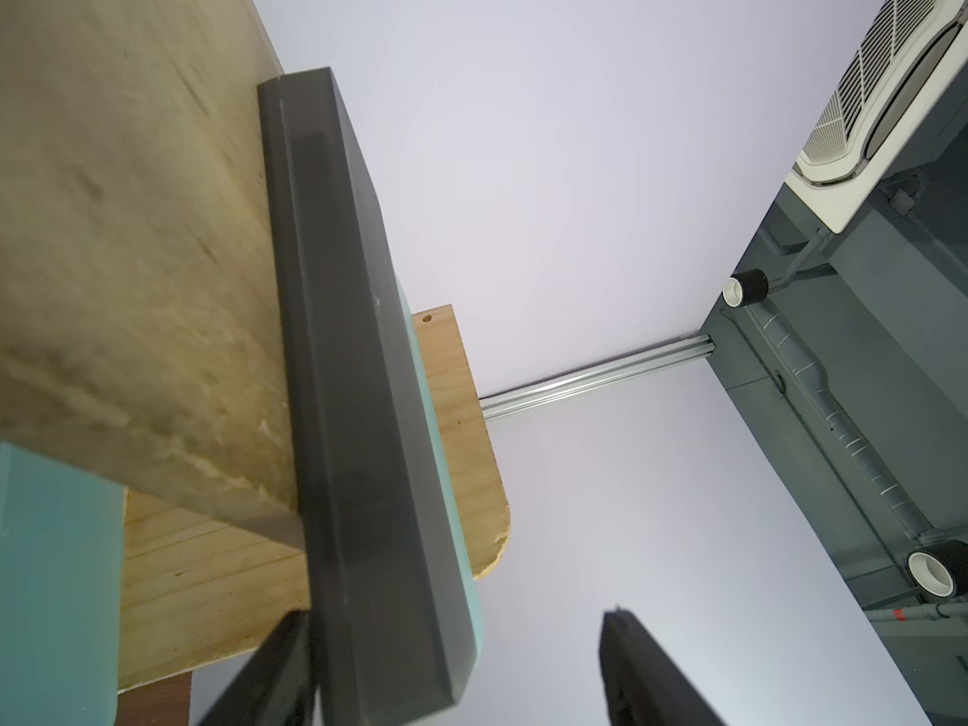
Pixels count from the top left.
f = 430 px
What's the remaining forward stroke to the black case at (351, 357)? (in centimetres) approximately 4.2 cm
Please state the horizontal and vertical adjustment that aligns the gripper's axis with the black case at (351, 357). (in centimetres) left by 3.3 cm, then up by 4.0 cm
